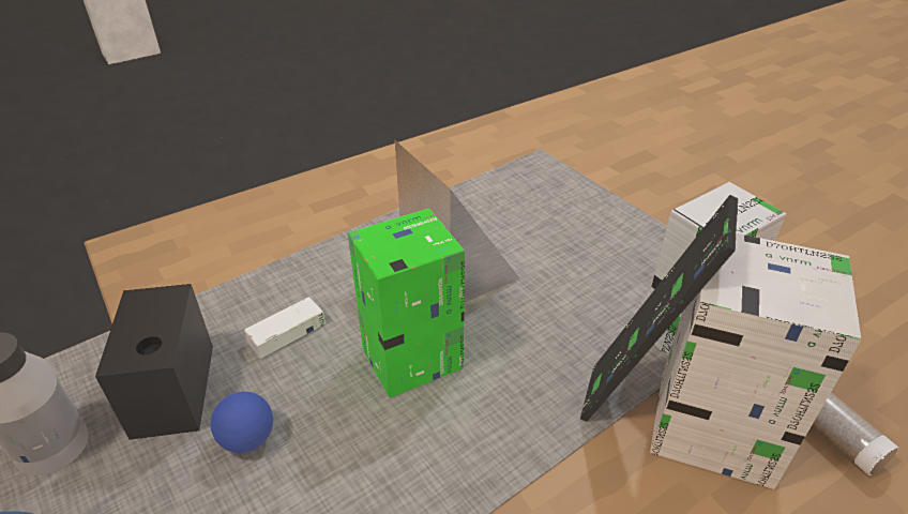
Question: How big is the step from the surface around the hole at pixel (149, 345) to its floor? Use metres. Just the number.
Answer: 0.007

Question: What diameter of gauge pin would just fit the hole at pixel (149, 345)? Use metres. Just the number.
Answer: 0.016

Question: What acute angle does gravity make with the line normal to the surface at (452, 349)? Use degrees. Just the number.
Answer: 90

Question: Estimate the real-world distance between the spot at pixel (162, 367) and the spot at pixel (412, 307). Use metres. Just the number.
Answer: 0.161

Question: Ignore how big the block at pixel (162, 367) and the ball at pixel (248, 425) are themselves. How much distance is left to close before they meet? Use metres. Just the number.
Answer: 0.016

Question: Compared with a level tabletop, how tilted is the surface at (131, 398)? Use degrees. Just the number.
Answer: 90

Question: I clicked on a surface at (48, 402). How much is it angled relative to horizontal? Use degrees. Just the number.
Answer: 89

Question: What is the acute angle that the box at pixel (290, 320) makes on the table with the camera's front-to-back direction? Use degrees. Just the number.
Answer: 50

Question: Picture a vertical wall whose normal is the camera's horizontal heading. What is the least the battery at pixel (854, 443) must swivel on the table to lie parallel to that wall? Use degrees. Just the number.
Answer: 62

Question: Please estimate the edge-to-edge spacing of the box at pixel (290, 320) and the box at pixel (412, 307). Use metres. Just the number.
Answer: 0.043

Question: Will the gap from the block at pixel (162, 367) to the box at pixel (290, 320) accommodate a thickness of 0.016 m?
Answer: yes

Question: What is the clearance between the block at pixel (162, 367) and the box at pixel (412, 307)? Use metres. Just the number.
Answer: 0.116

